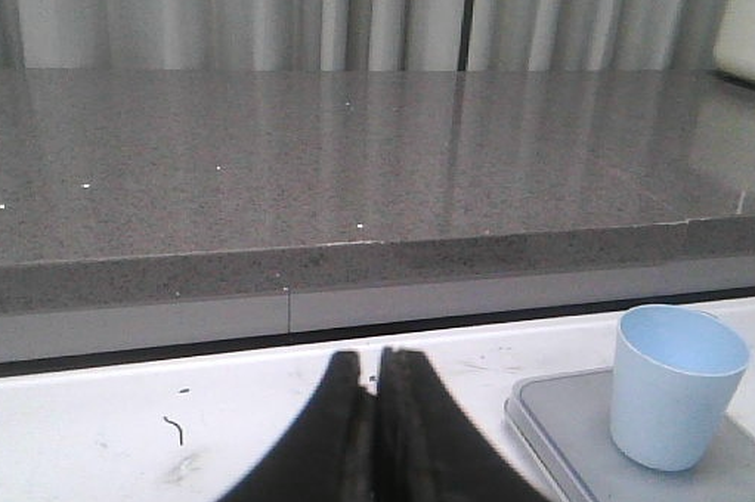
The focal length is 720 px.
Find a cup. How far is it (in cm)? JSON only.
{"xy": [655, 421], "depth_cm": 43.8}
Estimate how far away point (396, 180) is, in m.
0.736
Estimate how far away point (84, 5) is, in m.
1.082
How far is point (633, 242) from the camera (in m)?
0.673
